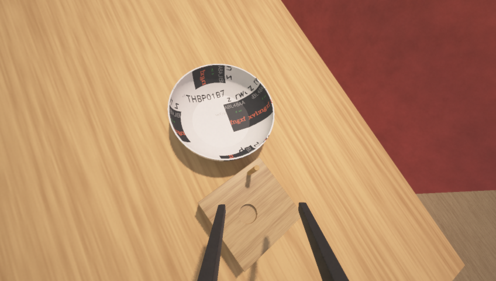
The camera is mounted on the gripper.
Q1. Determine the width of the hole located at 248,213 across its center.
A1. 0.8 inches.

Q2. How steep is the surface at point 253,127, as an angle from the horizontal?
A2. 36 deg.

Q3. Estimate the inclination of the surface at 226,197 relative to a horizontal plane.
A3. 0 deg.

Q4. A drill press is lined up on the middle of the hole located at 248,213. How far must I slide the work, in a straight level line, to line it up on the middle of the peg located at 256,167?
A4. 1.8 inches.

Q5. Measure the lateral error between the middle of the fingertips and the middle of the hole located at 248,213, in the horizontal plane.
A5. 0.4 inches.

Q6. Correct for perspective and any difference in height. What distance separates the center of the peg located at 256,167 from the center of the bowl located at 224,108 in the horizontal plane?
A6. 3.4 inches.

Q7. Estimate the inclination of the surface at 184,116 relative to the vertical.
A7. 50 deg.

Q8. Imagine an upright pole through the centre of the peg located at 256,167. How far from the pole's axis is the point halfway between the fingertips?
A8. 1.5 inches.

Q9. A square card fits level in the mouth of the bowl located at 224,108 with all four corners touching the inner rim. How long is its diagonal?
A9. 5.1 inches.

